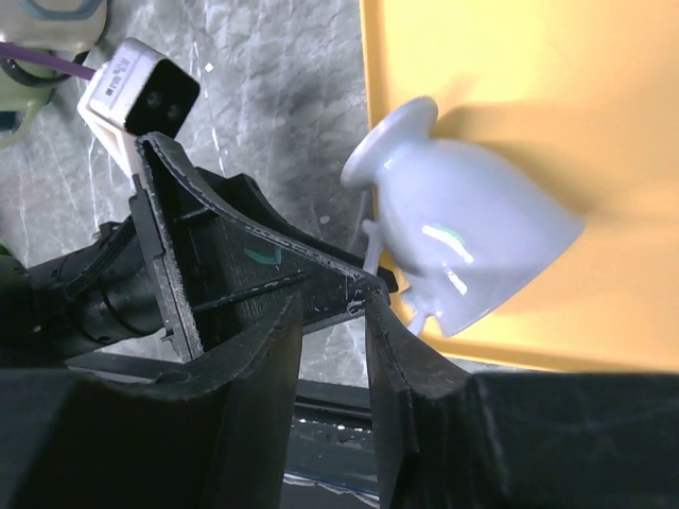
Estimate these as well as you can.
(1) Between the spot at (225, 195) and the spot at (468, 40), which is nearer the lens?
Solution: The spot at (468, 40) is in front.
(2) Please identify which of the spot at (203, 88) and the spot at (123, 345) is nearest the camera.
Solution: The spot at (203, 88) is the nearer one.
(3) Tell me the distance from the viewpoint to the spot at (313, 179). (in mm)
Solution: Close to 292 mm.
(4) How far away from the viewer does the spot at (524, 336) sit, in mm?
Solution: Its depth is about 252 mm.
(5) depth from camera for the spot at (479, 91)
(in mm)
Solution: Estimated at 227 mm.
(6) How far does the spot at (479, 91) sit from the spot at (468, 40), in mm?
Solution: approx 27 mm
